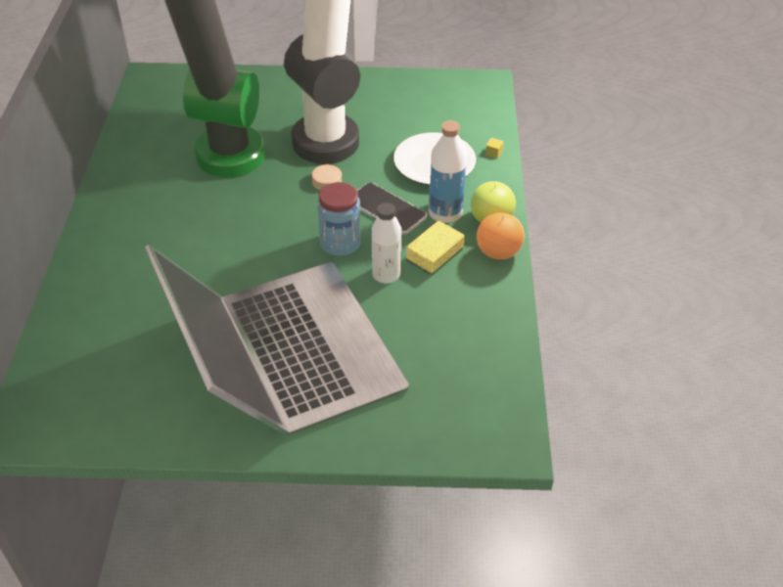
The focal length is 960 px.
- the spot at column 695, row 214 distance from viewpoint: 2.83 meters
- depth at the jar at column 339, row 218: 1.64 meters
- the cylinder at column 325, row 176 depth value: 1.83 meters
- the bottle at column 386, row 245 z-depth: 1.60 meters
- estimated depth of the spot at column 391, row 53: 3.42 meters
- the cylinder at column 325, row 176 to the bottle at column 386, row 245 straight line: 0.30 meters
